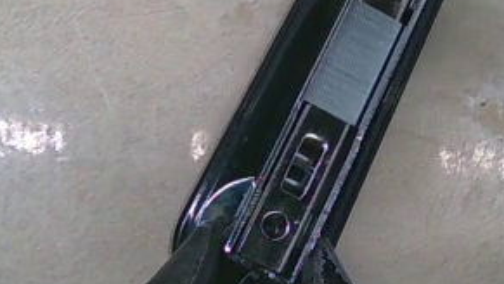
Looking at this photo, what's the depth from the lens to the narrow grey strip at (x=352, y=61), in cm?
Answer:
15.1
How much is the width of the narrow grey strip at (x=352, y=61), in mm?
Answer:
13
